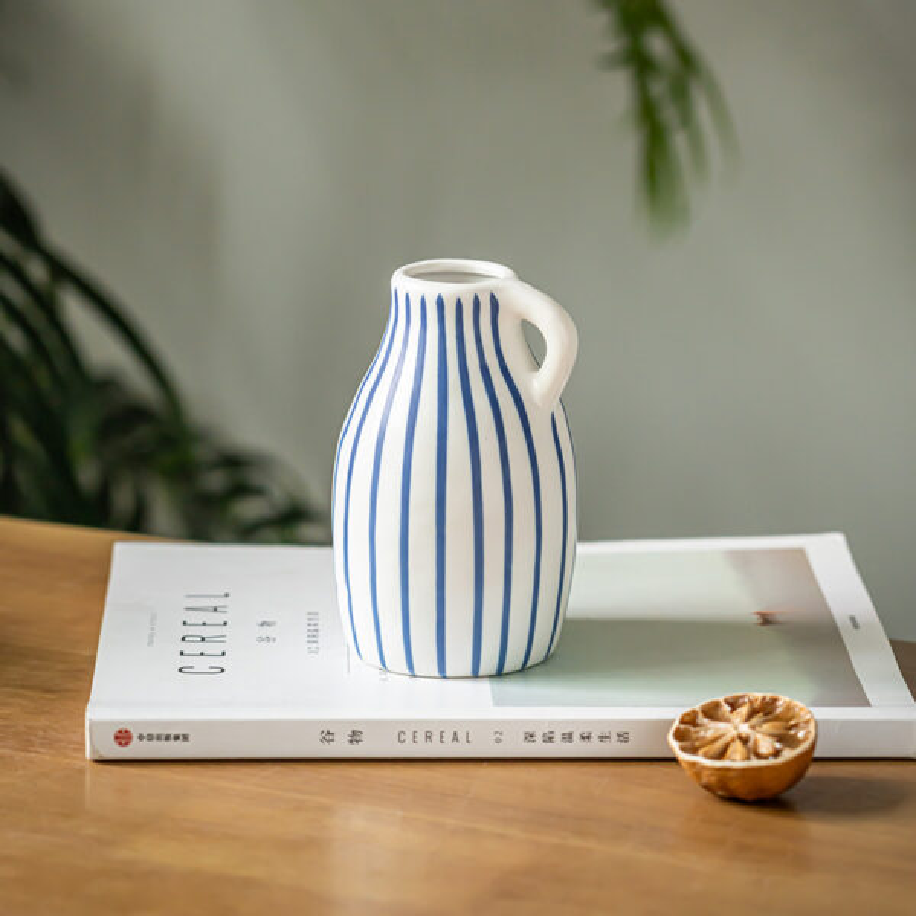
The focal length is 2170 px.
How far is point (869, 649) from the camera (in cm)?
68.3
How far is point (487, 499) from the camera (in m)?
0.640
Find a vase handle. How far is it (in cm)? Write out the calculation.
Position in the image: (551, 336)
Edge pixels: (532, 286), (554, 406)
Apparent size = sqrt((554 - 532)**2 + (406 - 286)**2) = 122 px
Real size ~ 3.6 cm
Depth = focal length * real size / apparent size = 2170 * 3.6 / 122 = 64.0 cm
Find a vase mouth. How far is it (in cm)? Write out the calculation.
Position in the image: (452, 274)
Edge pixels: (393, 275), (515, 274)
Apparent size = sqrt((515 - 393)**2 + (275 - 274)**2) = 122 px
Real size ~ 3.7 cm
Depth = focal length * real size / apparent size = 2170 * 3.7 / 122 = 65.8 cm
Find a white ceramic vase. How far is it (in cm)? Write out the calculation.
Position in the image: (458, 480)
Edge pixels: (443, 675), (474, 263)
Apparent size = sqrt((474 - 443)**2 + (675 - 263)**2) = 413 px
Real size ~ 12.3 cm
Depth = focal length * real size / apparent size = 2170 * 12.3 / 413 = 64.6 cm
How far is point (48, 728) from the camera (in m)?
0.657
